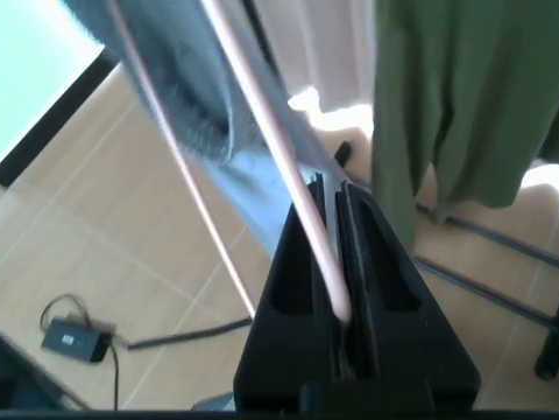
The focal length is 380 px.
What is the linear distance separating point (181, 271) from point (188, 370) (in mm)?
300

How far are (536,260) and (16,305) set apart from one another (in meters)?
1.639

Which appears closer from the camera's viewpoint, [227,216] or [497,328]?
[497,328]

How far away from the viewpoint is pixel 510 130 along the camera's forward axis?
0.462 m

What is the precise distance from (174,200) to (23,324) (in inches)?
26.18

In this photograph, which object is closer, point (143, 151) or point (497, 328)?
point (497, 328)

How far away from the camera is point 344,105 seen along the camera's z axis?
1038mm

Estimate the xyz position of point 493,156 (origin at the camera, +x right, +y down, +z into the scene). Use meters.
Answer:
(0.301, -0.075, 0.513)

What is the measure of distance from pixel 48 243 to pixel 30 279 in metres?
0.137

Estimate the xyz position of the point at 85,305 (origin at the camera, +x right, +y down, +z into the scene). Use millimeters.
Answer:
(-644, 317, 1302)

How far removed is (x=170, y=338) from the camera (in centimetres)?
116.7

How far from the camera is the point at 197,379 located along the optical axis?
109.9 cm

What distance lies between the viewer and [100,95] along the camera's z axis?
5.270 ft

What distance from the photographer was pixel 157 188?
1.367 m

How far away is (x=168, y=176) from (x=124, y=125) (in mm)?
329

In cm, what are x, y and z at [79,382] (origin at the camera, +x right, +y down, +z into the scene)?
(-61.5, 53.1, 120.4)

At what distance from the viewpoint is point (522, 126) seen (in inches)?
17.82

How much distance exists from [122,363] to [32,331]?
382 mm

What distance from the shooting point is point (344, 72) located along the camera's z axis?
0.922m

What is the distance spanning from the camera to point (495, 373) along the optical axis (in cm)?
83.7

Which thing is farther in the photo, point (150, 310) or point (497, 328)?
point (150, 310)
